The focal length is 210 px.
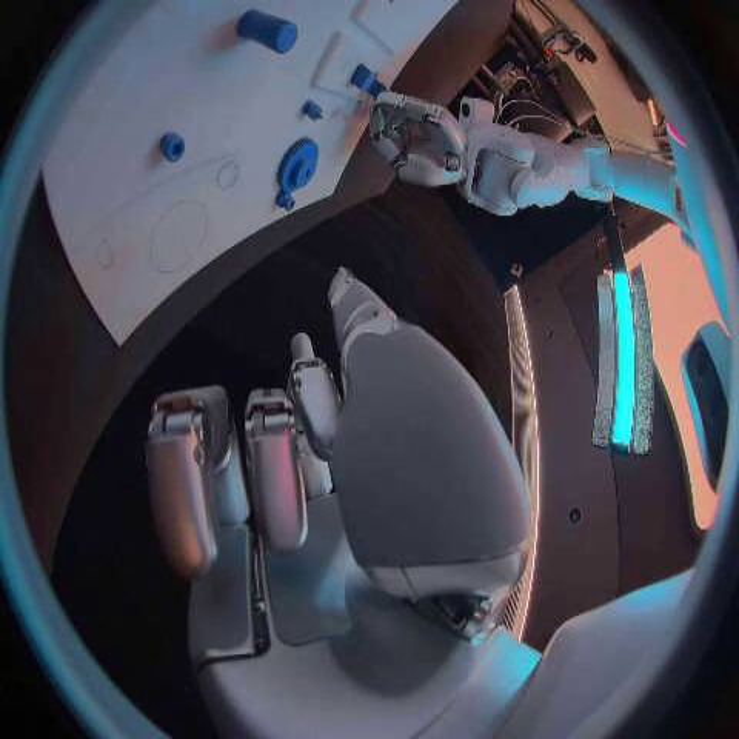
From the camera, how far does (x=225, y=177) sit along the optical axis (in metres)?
0.14
